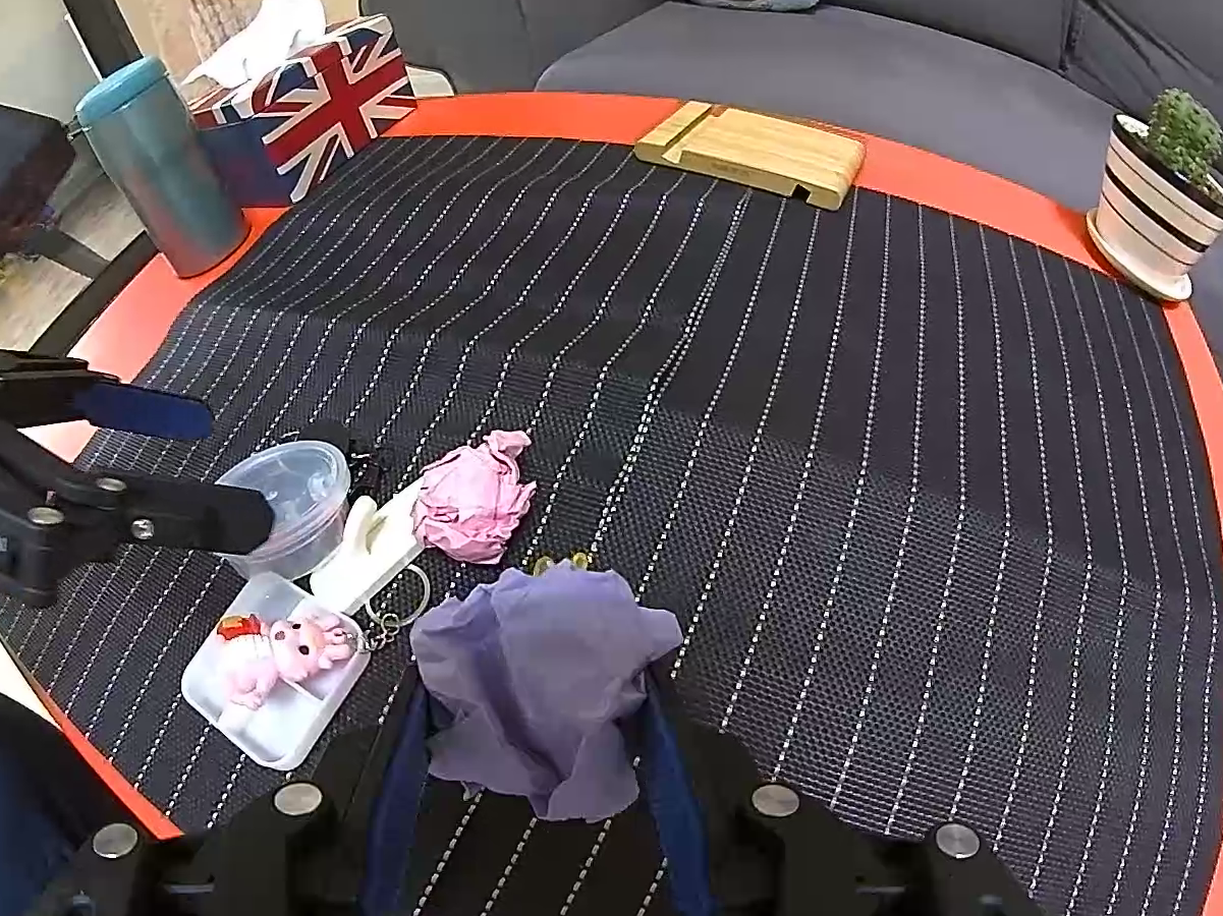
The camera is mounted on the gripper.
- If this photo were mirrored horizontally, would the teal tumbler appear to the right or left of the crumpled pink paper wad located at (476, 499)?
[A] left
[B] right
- B
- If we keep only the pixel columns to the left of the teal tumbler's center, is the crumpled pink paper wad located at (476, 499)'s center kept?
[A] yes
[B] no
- B
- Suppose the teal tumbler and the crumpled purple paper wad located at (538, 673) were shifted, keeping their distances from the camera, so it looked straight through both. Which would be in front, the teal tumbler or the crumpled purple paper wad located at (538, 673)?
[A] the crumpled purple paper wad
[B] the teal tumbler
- A
